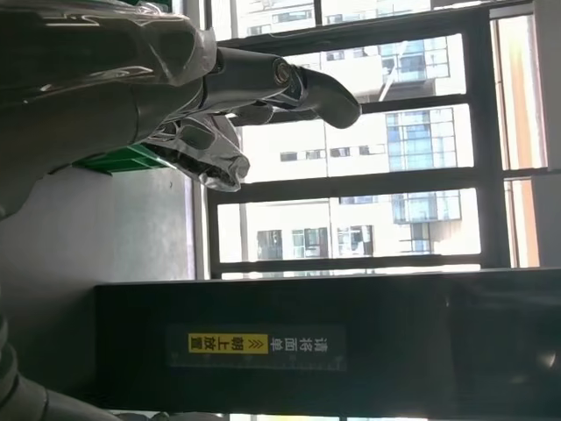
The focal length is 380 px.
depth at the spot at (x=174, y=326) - 39.9cm
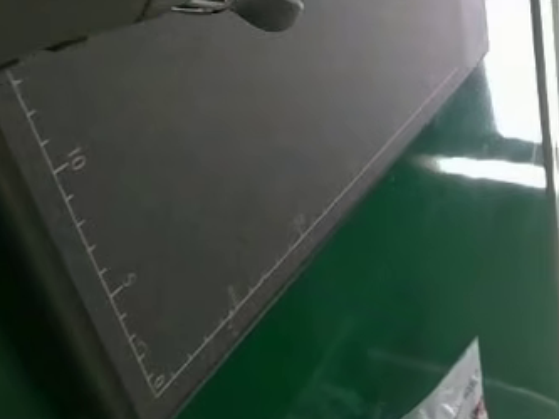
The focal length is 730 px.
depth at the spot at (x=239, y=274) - 28.3cm
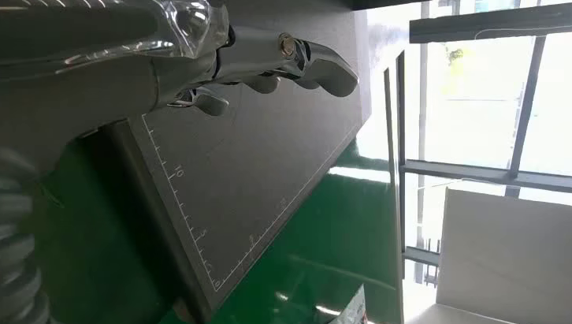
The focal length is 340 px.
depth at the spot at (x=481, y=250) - 235.7cm
